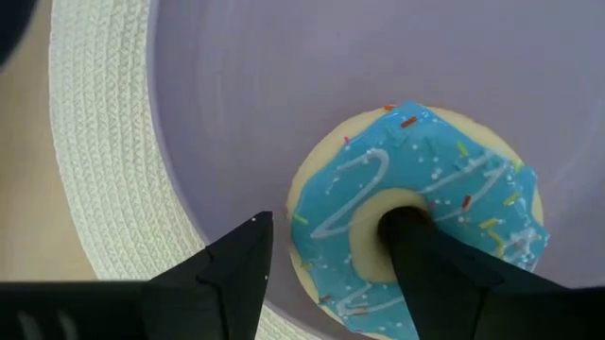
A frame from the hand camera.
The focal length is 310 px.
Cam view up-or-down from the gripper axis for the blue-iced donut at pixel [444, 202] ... up
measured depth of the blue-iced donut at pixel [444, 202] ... 3.3 inches
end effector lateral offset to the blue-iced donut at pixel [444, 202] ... right 1.1 inches
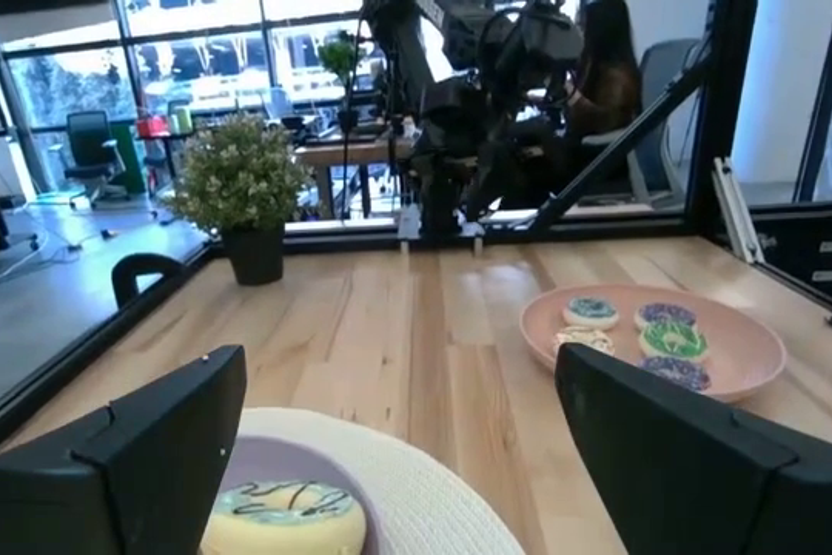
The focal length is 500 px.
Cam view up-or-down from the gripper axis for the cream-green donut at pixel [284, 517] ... down
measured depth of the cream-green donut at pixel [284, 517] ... 9.0 inches
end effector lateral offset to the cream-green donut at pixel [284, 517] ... left 1.8 inches
